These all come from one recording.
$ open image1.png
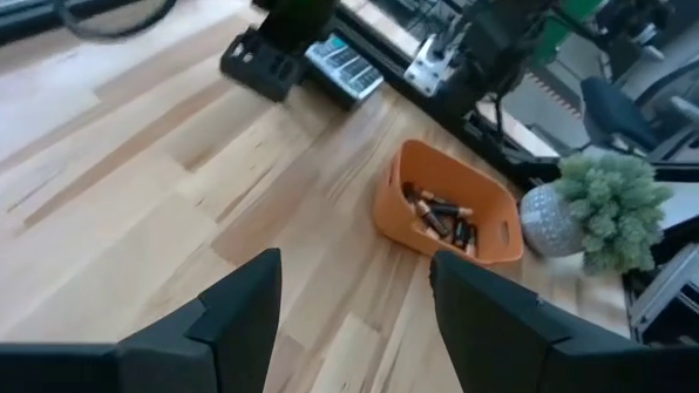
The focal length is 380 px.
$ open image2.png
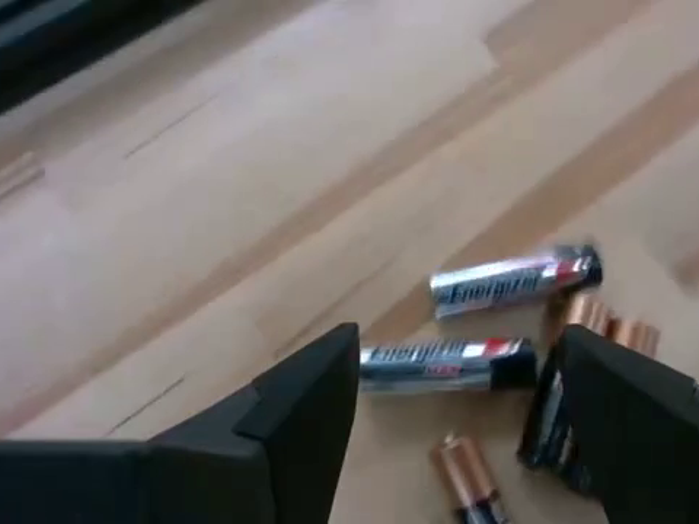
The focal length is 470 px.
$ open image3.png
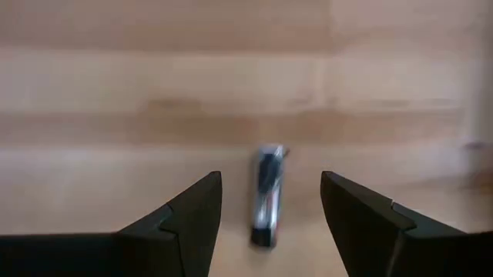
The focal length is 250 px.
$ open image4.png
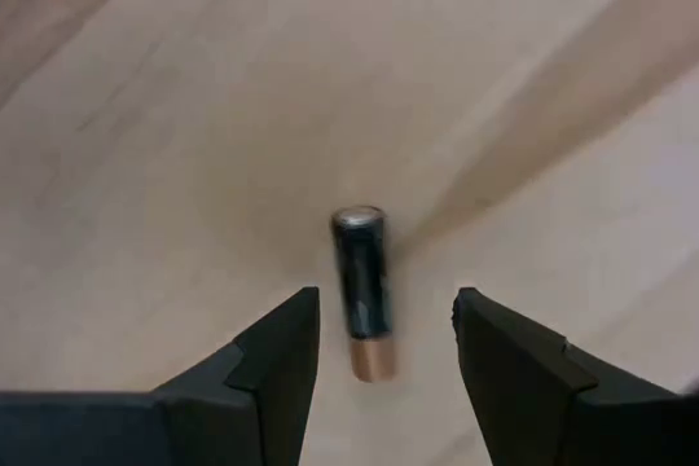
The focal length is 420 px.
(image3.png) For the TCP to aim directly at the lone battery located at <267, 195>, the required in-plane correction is 0.3 centimetres left and 1.5 centimetres down.
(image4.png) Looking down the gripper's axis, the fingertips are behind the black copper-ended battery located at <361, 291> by 1.2 centimetres.
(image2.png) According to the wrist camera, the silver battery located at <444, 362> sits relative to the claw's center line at 1.3 centimetres down.
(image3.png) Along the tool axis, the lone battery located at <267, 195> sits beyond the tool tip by 1.1 centimetres.
